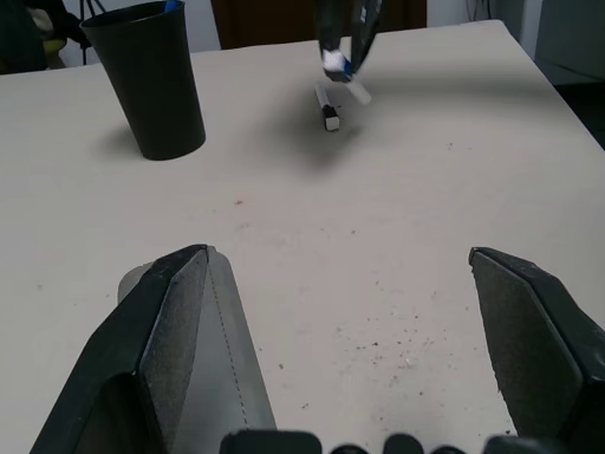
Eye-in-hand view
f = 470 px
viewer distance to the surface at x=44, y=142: 47.2 centimeters
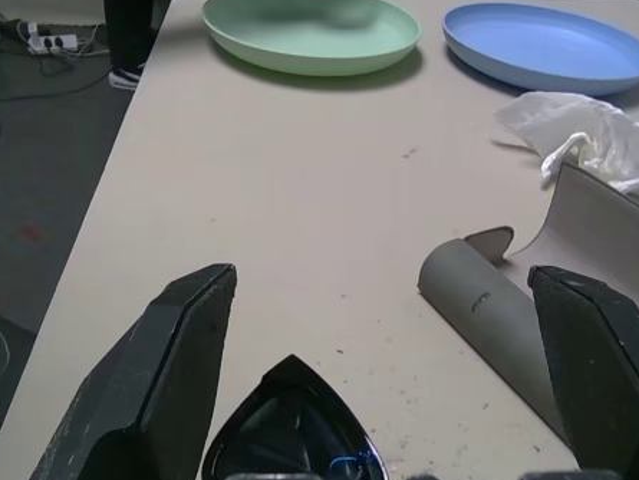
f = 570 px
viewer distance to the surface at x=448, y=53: 51.7 centimeters
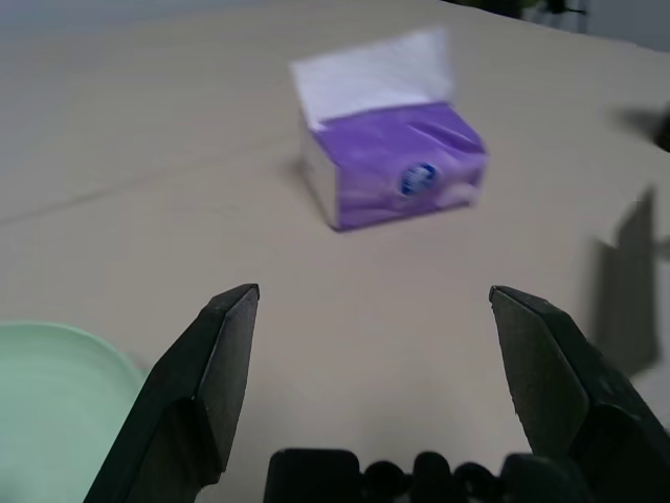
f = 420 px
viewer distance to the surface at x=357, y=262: 28.2 centimeters
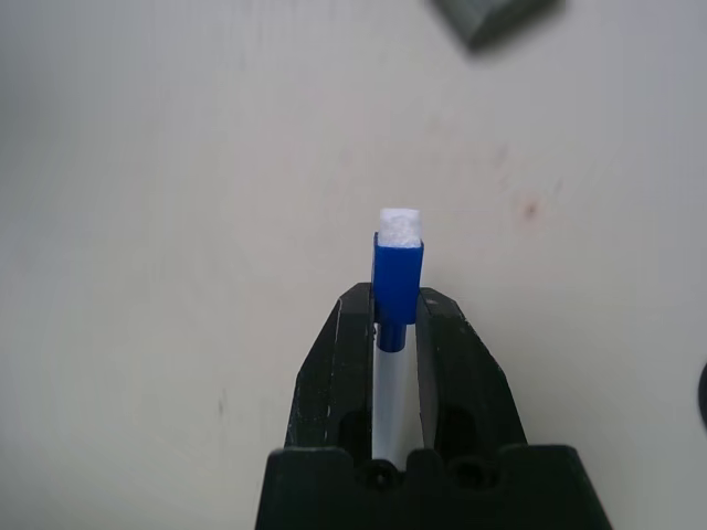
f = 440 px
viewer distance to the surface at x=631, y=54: 21.0 centimeters
